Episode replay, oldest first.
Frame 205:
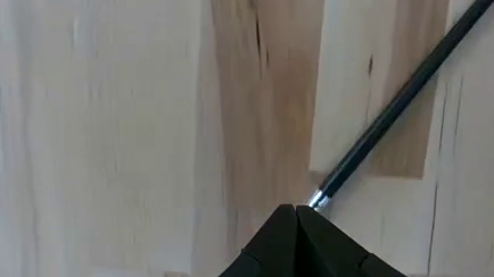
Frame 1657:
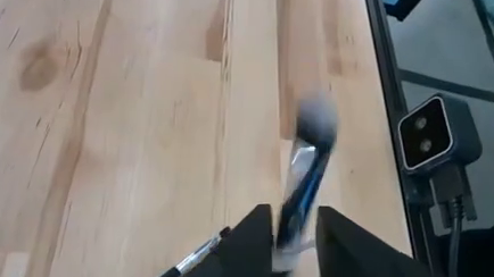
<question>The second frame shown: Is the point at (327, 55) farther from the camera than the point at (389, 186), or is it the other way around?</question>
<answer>point at (327, 55)</answer>
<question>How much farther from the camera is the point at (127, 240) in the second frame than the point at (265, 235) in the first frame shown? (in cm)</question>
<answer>12</answer>
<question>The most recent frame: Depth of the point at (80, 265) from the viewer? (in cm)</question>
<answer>19</answer>
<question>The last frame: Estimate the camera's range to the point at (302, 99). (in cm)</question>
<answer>28</answer>
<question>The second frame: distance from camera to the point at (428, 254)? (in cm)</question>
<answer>24</answer>
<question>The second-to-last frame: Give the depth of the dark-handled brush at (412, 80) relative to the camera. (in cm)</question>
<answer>13</answer>
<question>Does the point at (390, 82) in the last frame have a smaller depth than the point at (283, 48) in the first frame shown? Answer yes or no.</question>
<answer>No.</answer>
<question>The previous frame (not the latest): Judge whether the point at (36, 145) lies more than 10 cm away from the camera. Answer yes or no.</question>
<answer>Yes.</answer>
